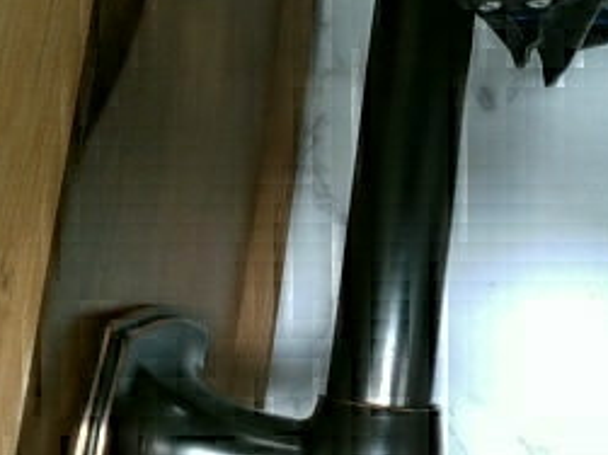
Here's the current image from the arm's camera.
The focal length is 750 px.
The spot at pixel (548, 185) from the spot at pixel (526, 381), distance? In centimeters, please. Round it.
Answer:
6 centimeters or so.
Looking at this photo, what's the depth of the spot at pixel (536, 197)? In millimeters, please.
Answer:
Approximately 207 millimeters.
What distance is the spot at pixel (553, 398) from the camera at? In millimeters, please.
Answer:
198 millimeters.
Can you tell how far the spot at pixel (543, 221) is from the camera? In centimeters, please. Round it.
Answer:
Roughly 21 centimeters from the viewpoint.
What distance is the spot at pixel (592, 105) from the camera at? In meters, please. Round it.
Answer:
The depth is 0.21 meters.
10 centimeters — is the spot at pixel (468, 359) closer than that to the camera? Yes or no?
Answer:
No.
